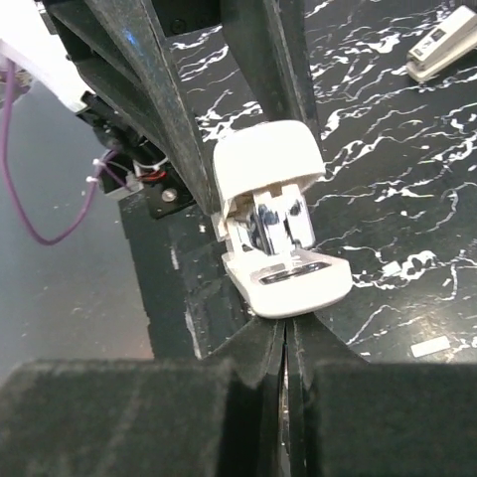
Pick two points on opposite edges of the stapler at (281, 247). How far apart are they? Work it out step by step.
Real size ≈ 5.2 cm
Edge pixels: (252, 127), (298, 314)
Apparent size = √((298 − 252)² + (314 − 127)²) = 193 px
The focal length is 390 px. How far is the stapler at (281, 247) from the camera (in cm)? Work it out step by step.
Depth = focal length × real size ÷ apparent size = 390 × 5.2 ÷ 193 = 10.5 cm
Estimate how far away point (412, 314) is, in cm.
40.9
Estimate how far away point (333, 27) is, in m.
0.567
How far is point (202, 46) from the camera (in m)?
0.614
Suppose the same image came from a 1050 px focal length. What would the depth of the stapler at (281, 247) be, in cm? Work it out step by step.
Depth = focal length × real size ÷ apparent size = 1050 × 5.2 ÷ 193 = 28.3 cm
